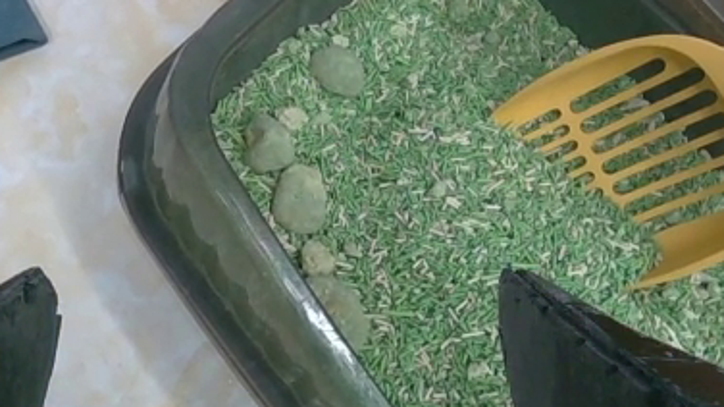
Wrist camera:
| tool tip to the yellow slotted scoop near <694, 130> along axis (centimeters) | 16 |
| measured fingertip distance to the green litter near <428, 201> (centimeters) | 20 |
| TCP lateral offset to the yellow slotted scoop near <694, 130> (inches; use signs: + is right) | 7 |
